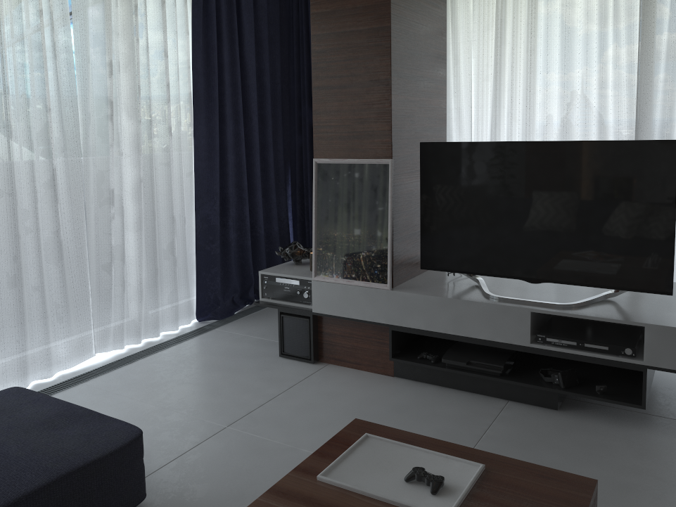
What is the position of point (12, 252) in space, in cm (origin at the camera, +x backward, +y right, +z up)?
(-326, -171, 1)

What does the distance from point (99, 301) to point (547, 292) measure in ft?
8.52

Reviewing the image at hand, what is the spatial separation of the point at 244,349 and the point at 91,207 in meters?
1.28

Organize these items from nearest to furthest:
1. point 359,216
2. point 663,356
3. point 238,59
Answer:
point 663,356 → point 359,216 → point 238,59

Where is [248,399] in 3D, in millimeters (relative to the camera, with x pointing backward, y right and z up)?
(-3249, -458, -745)

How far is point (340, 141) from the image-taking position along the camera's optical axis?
341cm

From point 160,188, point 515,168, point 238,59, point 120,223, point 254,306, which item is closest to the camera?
point 515,168

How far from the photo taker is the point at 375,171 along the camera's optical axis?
333 cm

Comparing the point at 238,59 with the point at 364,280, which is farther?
the point at 238,59

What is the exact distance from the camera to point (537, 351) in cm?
301

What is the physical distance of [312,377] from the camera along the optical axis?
11.6 feet

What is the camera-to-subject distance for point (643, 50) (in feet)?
12.7

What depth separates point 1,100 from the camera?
3.10m

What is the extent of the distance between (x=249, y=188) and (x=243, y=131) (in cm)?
47

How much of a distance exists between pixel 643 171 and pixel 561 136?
147cm

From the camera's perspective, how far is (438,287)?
3.40 metres

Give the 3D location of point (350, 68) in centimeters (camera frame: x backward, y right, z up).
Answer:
(-330, 7, 100)

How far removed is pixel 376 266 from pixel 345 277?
8.5 inches

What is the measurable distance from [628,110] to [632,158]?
4.59 feet

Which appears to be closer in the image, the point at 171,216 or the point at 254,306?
the point at 171,216

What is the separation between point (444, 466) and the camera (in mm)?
1931

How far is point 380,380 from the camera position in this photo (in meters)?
3.47

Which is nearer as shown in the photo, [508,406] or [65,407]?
[65,407]
